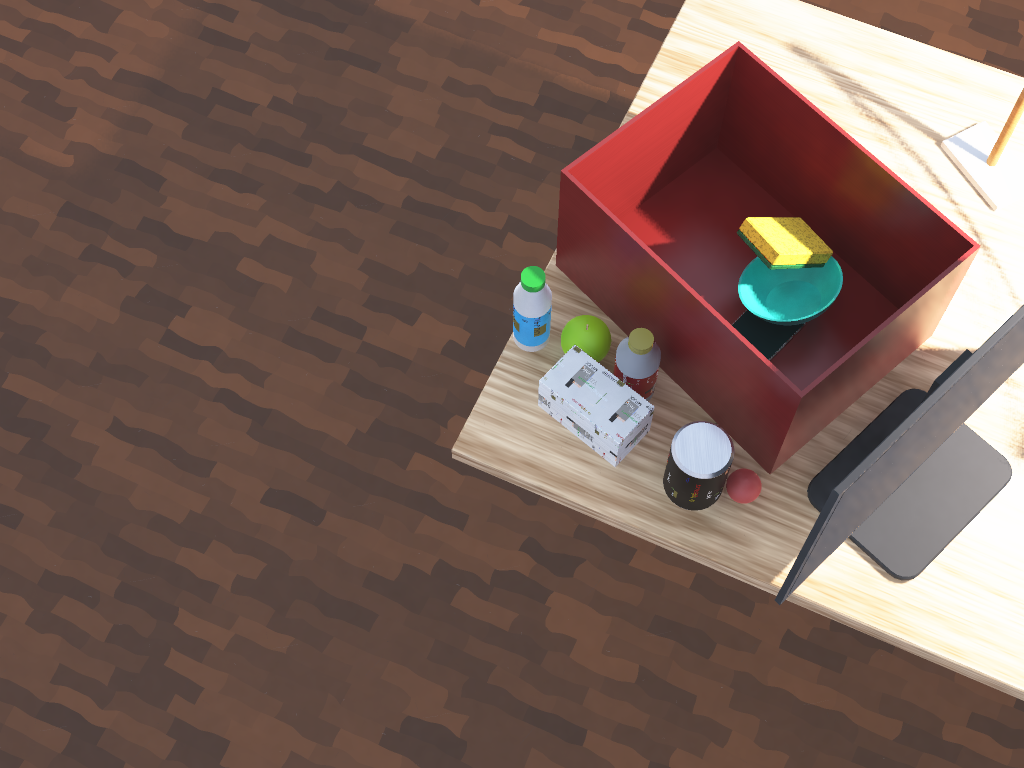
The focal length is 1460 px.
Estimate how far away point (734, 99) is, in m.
1.91
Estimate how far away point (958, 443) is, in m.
1.82
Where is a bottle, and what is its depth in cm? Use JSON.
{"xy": [638, 362], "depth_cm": 175.9}
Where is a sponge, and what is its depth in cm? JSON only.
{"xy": [784, 242], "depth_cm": 181.8}
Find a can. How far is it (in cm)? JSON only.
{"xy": [698, 465], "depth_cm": 169.5}
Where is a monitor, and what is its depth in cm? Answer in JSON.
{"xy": [932, 488], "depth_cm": 179.0}
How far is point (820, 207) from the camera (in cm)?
190.8
